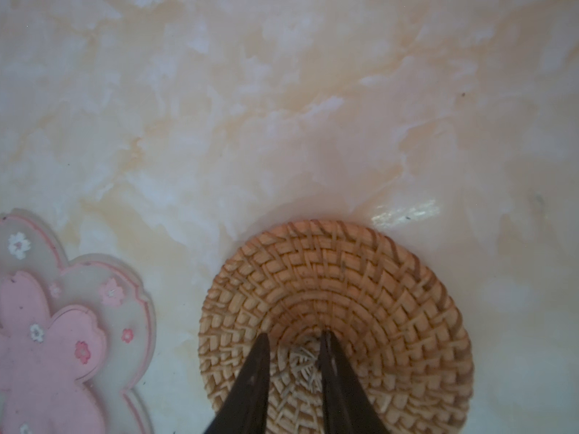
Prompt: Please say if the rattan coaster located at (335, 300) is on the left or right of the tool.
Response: right

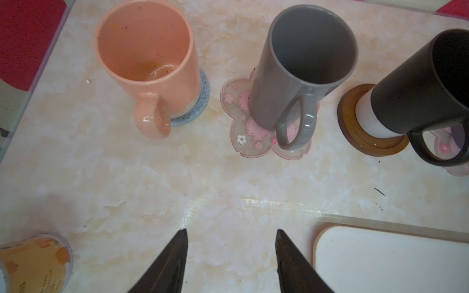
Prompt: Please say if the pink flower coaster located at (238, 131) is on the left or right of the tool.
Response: right

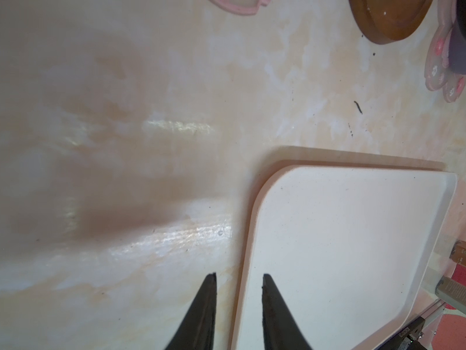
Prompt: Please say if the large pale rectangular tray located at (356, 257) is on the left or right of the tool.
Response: right

